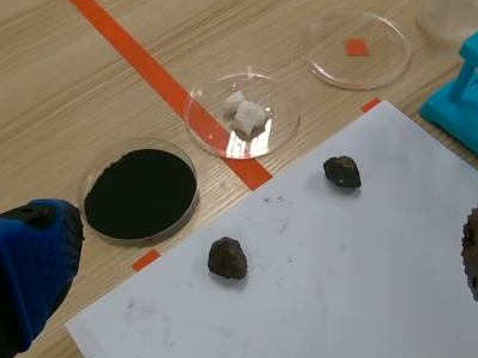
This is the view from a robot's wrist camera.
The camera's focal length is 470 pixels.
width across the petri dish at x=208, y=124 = 91 mm.
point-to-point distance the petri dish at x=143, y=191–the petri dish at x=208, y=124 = 79 mm.
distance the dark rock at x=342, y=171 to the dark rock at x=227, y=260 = 104 mm.
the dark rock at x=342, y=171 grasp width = 24 mm.
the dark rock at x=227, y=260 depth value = 305 mm.
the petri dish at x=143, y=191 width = 92 mm.
